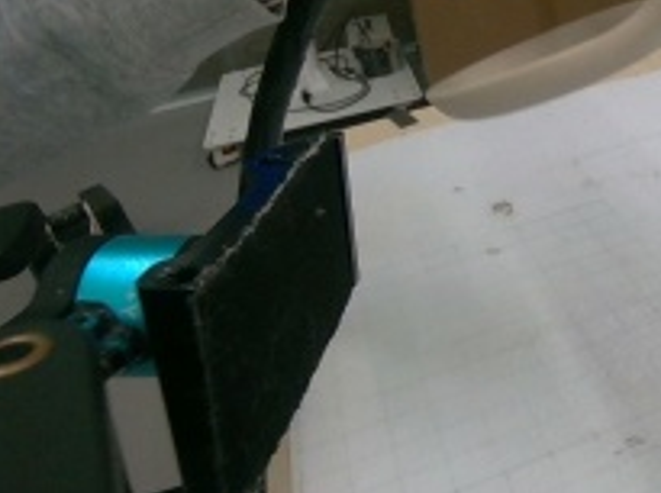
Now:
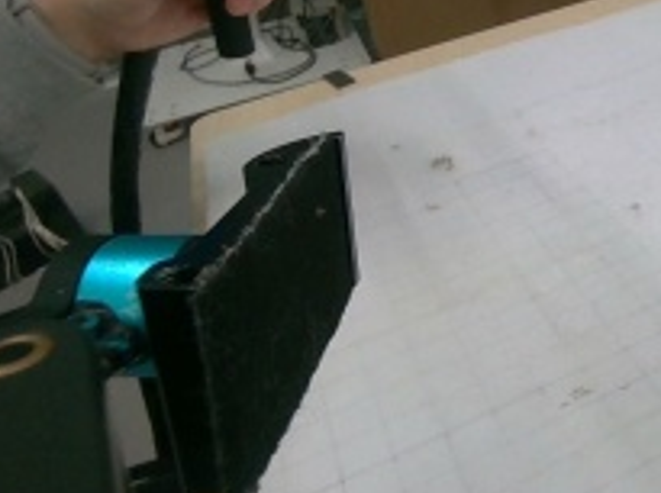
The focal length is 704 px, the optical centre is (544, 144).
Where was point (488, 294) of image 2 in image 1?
[546, 339]
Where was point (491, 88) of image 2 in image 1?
[549, 136]
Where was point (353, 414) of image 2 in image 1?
[417, 447]
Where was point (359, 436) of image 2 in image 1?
[423, 469]
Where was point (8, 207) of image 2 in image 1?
[75, 220]
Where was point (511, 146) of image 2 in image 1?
[568, 194]
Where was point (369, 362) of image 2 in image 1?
[432, 398]
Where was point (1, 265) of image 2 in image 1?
hidden
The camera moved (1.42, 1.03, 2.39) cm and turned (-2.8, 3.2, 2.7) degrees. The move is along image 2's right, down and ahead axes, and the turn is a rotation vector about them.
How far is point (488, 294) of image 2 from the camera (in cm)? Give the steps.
Match in image 1: (546, 339)
Lens distortion: small
Corrected for the turn = (546, 339) rotated by (2.8, -3.2, -2.7) degrees = (515, 303)
Parallax in x = 515 − 488 = 27 px
Pixels from centre = 515 − 544 = -29 px
Depth = (focal length × move right − pixels from centre × move ahead) ÷ parallax = (704 × 1.42 − (-29) × 2.39) ÷ 27 = (999.68 − (-69.31)) ÷ 27 = 1068.99 ÷ 27 = 39.6 cm
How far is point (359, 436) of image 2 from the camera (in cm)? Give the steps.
Match in image 1: (423, 469)
Lens distortion: small
Corrected for the turn = (423, 469) rotated by (2.8, -3.2, -2.7) degrees = (400, 437)
Parallax in x = 400 − 359 = 41 px
Pixels from centre = 400 − 544 = -144 px
Depth = (focal length × move right − pixels from centre × move ahead) ÷ parallax = (704 × 1.42 − (-144) × 2.39) ÷ 41 = (999.68 − (-344.16)) ÷ 41 = 1343.84 ÷ 41 = 32.8 cm
